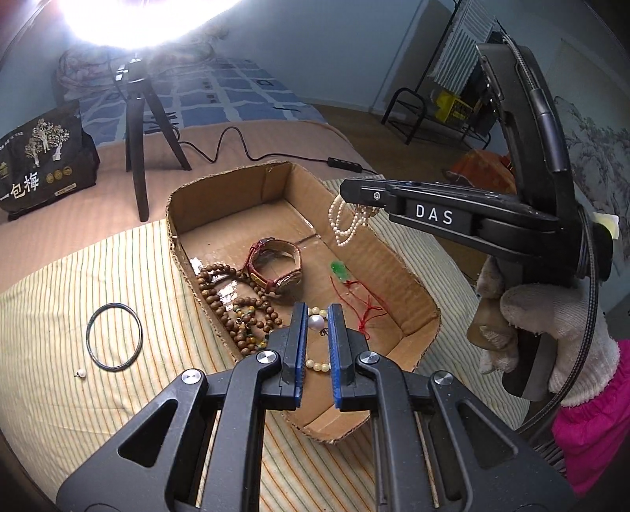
The camera defines the axes x right, y up, z forward. What's the position of the red-strapped watch relative to it in cm?
(-3.4, -3.4, 21.8)

